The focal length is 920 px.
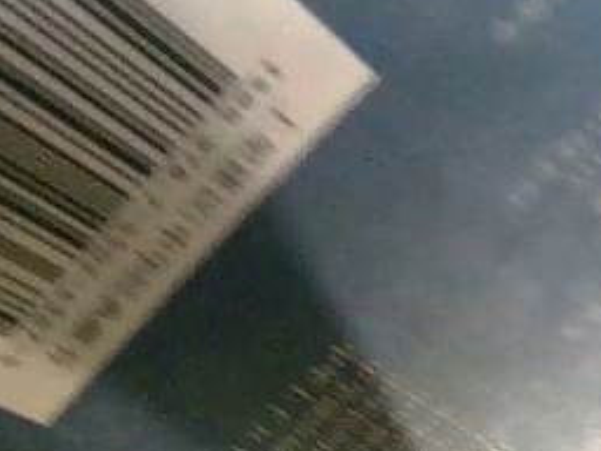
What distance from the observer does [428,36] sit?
6.4 centimetres

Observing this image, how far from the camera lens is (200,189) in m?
0.066

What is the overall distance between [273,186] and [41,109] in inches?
0.68

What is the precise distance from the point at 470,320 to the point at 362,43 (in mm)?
29

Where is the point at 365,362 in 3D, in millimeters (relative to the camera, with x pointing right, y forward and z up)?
(6, 80, -12)

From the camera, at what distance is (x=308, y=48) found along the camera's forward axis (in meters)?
0.063

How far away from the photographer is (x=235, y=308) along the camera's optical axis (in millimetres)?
73

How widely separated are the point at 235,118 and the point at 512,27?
0.021 m

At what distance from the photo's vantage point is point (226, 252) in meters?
0.070

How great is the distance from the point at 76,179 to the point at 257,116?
0.013m

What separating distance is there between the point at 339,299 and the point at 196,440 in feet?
0.059

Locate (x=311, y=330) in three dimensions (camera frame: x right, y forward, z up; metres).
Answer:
(0.001, 0.076, -0.009)

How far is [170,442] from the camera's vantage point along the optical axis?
0.078m

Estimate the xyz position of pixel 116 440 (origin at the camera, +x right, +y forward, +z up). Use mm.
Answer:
(-16, 76, -18)

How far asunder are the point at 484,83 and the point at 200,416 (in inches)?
1.42

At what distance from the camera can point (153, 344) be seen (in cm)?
7.2

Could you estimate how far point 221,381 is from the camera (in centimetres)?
7.6

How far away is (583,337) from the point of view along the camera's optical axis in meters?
0.086
